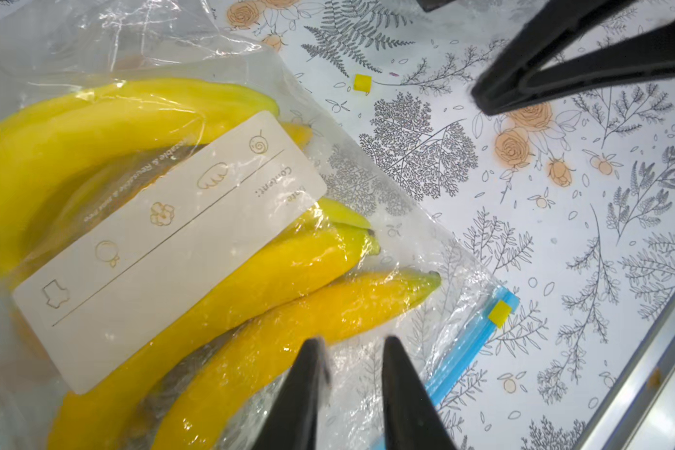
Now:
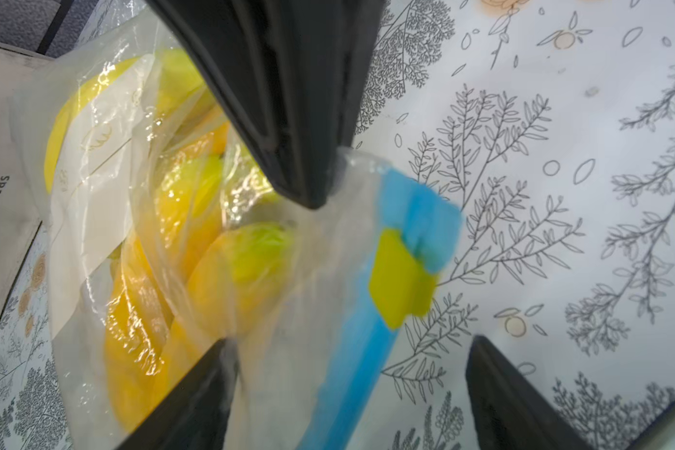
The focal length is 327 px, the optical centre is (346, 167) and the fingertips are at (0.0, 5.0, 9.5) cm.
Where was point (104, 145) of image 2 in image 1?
[218, 185]
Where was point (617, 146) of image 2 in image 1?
[564, 277]
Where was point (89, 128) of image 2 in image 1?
[207, 168]
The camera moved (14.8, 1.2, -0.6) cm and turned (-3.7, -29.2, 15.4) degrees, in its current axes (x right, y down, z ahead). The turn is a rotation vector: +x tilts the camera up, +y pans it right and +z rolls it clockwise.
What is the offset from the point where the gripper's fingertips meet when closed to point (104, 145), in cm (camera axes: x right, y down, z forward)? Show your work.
Match in image 1: (218, 185)
Lens distortion: small
Corrected for the turn = (218, 185) rotated by (3.7, 29.2, -15.4) degrees = (395, 173)
Shift in x = 395 - 104 = 291 px
Pixels from centre = 395 - 346 = 49 px
Depth = (focal length * move right - pixels from centre * move ahead) / shift = (327 * 14.8 - 49 * (-0.6)) / 291 = (4839.6 - (-29.4)) / 291 = 4869 / 291 = 16.7 cm
Right of the camera = (x - centre x) * depth / focal length = (104 - 346) * 16.7 / 327 = -12.4 cm
Down from the camera = (y - centre y) * depth / focal length = (145 - 167) * 16.7 / 327 = -1.1 cm
Offset = (right, down, depth) - fingertips = (-12.4, -1.1, 16.7) - (0.0, 5.0, 9.5) = (-12.4, -6.1, 7.2) cm
Between the fingers? no
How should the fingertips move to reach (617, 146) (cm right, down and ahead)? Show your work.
Match in image 1: (564, 277)
Lens distortion: small
Corrected for the turn = (564, 277) rotated by (3.7, 29.2, -15.4) degrees = (1022, 190)
Shift in x = 1022 - 617 = 405 px
Pixels from centre = 1022 - 346 = 676 px
Depth = (focal length * move right - pixels from centre * move ahead) / shift = (327 * 14.8 - 676 * (-0.6)) / 405 = (4839.6 - (-405.6)) / 405 = 5245.2 / 405 = 13.0 cm
Right of the camera = (x - centre x) * depth / focal length = (617 - 346) * 13.0 / 327 = 10.8 cm
Down from the camera = (y - centre y) * depth / focal length = (146 - 167) * 13.0 / 327 = -0.8 cm
Offset = (right, down, depth) - fingertips = (10.8, -0.8, 13.0) - (0.0, 5.0, 9.5) = (10.8, -5.8, 3.5) cm
Between the fingers? no
